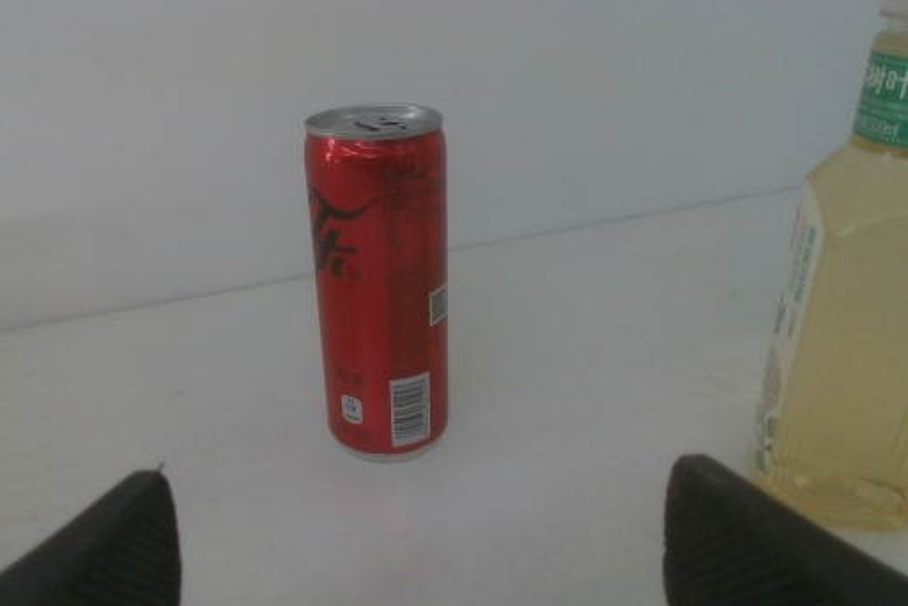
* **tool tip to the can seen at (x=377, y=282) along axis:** 19.1 centimeters
